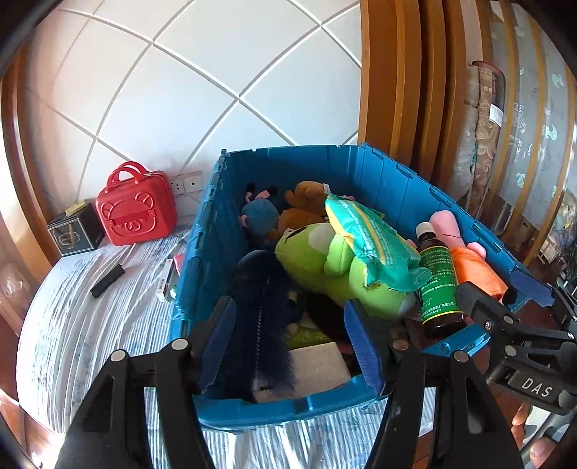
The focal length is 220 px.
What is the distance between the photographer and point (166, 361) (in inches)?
2.51

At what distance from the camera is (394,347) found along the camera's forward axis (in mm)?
73

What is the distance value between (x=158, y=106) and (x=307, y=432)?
96.9 cm

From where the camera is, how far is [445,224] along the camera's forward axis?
259mm

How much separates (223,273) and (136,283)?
1.565ft

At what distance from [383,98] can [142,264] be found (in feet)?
3.202

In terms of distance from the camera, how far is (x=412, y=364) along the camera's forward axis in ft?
0.207

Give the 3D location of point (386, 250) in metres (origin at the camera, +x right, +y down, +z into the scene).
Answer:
(0.079, 0.005, 0.167)

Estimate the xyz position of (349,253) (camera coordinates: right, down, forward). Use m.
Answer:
(0.065, 0.010, 0.230)

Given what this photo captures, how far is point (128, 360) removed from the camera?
60mm

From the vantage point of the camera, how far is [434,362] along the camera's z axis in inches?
2.57

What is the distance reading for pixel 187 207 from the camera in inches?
32.22

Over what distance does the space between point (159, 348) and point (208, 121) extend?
2.293ft

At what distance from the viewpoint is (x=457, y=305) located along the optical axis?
11.3cm

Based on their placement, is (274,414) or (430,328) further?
(430,328)

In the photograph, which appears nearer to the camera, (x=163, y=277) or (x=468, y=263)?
(x=468, y=263)

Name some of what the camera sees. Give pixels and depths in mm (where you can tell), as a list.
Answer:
- flat box [170, 278]: 532 mm
- brown bear [307, 202]: 520 mm
- red case [136, 211]: 605 mm
- dark box [74, 235]
- green frog plush [325, 260]: 271 mm
- striped bed [83, 325]

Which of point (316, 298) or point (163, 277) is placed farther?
point (163, 277)
